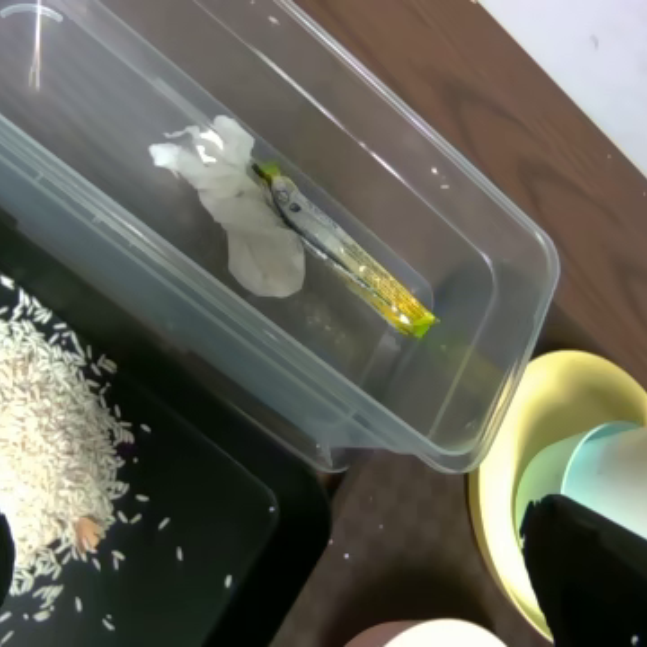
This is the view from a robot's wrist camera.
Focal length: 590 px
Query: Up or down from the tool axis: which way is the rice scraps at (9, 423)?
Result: Down
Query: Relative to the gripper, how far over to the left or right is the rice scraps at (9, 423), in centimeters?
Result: Left 11.4 centimeters
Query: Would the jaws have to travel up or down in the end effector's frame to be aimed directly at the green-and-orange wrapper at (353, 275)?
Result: Down
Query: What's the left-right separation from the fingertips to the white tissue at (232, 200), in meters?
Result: Left 0.015 meters
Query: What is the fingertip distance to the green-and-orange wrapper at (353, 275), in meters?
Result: 0.233 meters
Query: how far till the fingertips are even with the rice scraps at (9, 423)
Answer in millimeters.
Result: 146 millimeters
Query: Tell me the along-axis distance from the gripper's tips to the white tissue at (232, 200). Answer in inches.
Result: 8.8 inches
